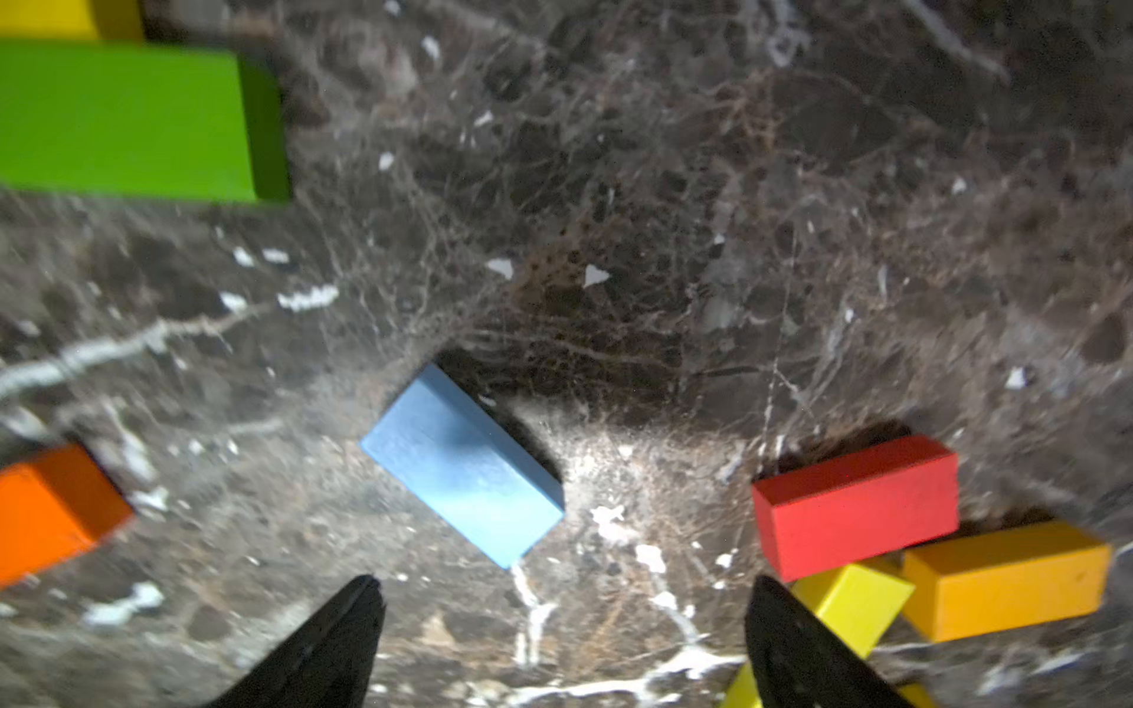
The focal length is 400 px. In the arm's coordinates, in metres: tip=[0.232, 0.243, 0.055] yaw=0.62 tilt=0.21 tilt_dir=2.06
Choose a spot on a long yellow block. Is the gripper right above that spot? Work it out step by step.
Long yellow block: pixel (1024, 576)
Where the gripper would land: (561, 508)
Error right in the picture ≈ 0.166 m
Error up in the picture ≈ -0.031 m
Picture right, in the arm's axes = (cos(yaw), sin(yaw)) = (cos(0.62), sin(0.62)) = (0.814, 0.581)
Picture up, in the arm's axes = (-sin(yaw), cos(yaw)) = (-0.581, 0.814)
Move = error right · picture right + error up · picture up = 0.166 · (0.814, 0.581) + (-0.031) · (-0.581, 0.814) = (0.153, 0.071) m
Goal = tip + move = (0.232, 0.243) + (0.153, 0.071) = (0.385, 0.314) m
Distance to move = √(0.153² + 0.071²) = 0.169 m
Lined up (within 0.02 m)? 0.169 ≥ 0.02, so no
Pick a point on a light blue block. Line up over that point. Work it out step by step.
Light blue block: pixel (438, 443)
Where the gripper would land: (561, 508)
Error right in the picture ≈ -0.036 m
Error up in the picture ≈ 0.021 m
Picture right, in the arm's axes = (cos(yaw), sin(yaw)) = (cos(0.62), sin(0.62)) = (0.814, 0.581)
Picture up, in the arm's axes = (-sin(yaw), cos(yaw)) = (-0.581, 0.814)
Move = error right · picture right + error up · picture up = -0.036 · (0.814, 0.581) + 0.021 · (-0.581, 0.814) = (-0.042, -0.004) m
Goal = tip + move = (0.232, 0.243) + (-0.042, -0.004) = (0.190, 0.239) m
Distance to move = √((-0.042)² + (-0.004)²) = 0.042 m
Lined up to begin with (within 0.02 m)? 0.042 ≥ 0.02, so no
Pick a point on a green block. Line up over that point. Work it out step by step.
Green block: pixel (120, 119)
Where the gripper would land: (561, 508)
Error right in the picture ≈ -0.103 m
Error up in the picture ≈ 0.100 m
Picture right, in the arm's axes = (cos(yaw), sin(yaw)) = (cos(0.62), sin(0.62)) = (0.814, 0.581)
Picture up, in the arm's axes = (-sin(yaw), cos(yaw)) = (-0.581, 0.814)
Move = error right · picture right + error up · picture up = -0.103 · (0.814, 0.581) + 0.100 · (-0.581, 0.814) = (-0.142, 0.022) m
Goal = tip + move = (0.232, 0.243) + (-0.142, 0.022) = (0.090, 0.265) m
Distance to move = √((-0.142)² + 0.022²) = 0.144 m
Lined up to begin with (within 0.02 m)? 0.144 ≥ 0.02, so no
